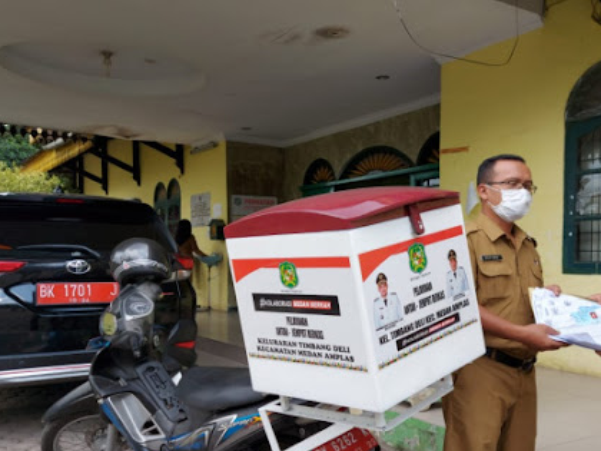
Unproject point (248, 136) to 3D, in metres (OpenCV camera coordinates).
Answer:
(-0.86, -1.50, 10.29)

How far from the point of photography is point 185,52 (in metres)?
6.33

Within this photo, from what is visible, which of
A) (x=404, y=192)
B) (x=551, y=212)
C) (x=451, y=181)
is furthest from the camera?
(x=451, y=181)

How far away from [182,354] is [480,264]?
2.59m

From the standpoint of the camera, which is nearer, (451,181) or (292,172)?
(451,181)

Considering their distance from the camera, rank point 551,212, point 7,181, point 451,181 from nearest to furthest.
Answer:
point 551,212 < point 451,181 < point 7,181

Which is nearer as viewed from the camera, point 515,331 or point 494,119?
point 515,331

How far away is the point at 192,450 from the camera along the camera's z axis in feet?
8.16

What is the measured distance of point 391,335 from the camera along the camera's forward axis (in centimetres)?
162

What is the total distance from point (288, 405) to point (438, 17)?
13.4 ft

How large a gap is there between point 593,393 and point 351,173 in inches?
222

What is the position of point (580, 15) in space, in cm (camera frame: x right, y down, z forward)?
(234, -176, 483)

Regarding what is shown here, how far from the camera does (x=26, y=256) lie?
153 inches

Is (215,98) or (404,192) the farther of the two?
(215,98)

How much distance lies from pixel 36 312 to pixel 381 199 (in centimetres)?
293

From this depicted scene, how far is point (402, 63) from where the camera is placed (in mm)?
6393

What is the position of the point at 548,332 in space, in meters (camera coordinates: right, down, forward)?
(0.85, 0.37, 1.93)

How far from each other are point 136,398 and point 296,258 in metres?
1.56

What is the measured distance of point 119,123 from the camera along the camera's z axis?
9561 millimetres

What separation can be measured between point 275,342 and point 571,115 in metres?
4.05

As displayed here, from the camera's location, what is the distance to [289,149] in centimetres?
1069

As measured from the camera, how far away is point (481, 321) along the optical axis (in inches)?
79.3

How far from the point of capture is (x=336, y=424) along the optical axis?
78.3 inches
